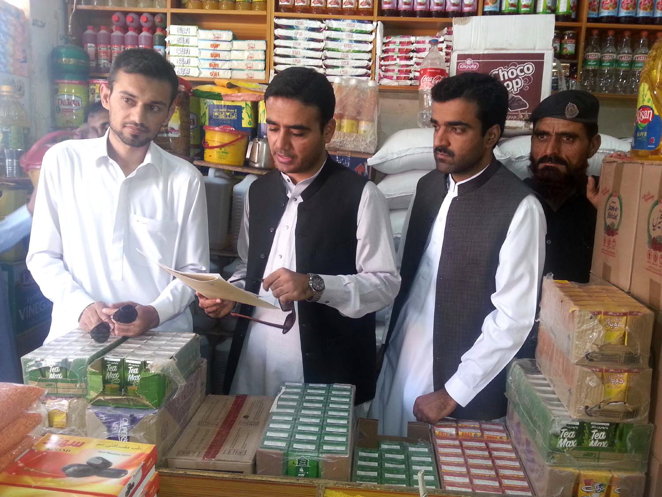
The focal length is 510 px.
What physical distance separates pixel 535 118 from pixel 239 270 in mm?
1274

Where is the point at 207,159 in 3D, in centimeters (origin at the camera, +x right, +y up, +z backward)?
(-65, 47, -270)

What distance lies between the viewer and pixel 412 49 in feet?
10.3

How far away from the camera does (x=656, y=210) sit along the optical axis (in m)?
1.04

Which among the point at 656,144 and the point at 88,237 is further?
the point at 88,237

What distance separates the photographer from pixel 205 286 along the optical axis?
1066 millimetres

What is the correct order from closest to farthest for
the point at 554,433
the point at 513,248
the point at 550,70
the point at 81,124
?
the point at 554,433, the point at 513,248, the point at 550,70, the point at 81,124

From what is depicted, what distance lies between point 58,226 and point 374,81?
5.59 feet

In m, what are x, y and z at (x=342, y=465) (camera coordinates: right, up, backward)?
(0.02, -0.39, -0.92)

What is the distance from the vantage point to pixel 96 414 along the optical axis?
37.1 inches

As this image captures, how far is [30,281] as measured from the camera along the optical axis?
2363 millimetres

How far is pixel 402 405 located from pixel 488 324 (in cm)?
44

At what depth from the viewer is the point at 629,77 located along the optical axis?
3102 millimetres

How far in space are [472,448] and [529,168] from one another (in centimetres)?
130

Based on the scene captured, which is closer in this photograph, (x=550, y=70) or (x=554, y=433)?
(x=554, y=433)

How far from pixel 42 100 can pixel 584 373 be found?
10.8ft

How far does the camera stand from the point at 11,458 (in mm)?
712

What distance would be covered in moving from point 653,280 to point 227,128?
2.09 m

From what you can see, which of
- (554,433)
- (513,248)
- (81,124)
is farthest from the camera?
(81,124)

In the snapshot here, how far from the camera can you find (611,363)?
0.95 m

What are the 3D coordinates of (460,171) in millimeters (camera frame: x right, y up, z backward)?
(408, 243, -1623)

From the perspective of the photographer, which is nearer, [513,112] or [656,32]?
[513,112]

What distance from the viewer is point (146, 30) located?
10.7 feet
